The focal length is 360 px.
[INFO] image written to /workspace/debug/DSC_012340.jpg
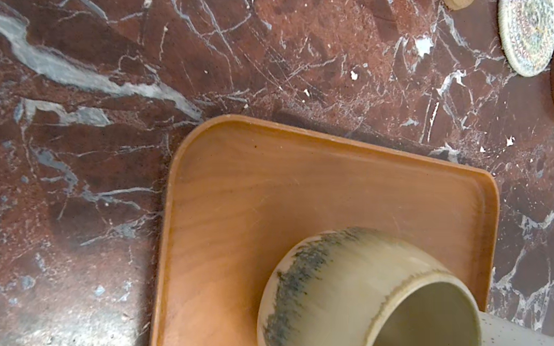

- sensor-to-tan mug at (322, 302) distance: 157 millimeters
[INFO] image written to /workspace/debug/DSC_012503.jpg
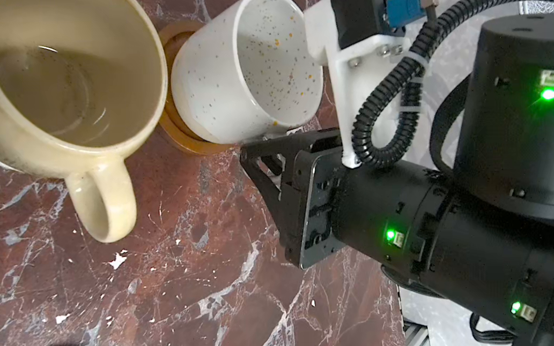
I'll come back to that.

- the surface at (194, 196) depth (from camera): 318 millimeters
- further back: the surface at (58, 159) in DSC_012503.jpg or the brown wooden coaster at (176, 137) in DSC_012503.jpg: The brown wooden coaster at (176, 137) in DSC_012503.jpg
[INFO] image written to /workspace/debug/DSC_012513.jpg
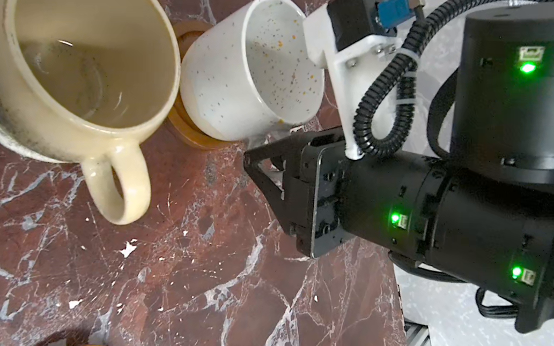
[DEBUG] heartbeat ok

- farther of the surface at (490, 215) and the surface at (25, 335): The surface at (25, 335)
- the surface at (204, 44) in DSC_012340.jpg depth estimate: 192 millimeters
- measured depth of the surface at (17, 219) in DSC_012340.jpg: 149 millimeters
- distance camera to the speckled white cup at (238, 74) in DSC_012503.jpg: 229 millimeters
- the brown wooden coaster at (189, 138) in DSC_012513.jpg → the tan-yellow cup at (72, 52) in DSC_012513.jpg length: 104 millimeters
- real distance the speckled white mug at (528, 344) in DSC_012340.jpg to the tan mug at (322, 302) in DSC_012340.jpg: 180 millimeters
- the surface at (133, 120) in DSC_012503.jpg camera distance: 200 millimeters
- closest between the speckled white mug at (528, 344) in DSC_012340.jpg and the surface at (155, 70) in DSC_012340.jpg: The surface at (155, 70) in DSC_012340.jpg
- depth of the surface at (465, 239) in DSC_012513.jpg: 177 millimeters
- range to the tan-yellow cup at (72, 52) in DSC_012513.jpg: 246 millimeters
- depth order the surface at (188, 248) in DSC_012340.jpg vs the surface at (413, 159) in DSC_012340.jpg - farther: The surface at (413, 159) in DSC_012340.jpg
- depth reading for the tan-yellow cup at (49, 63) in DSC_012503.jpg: 233 millimeters
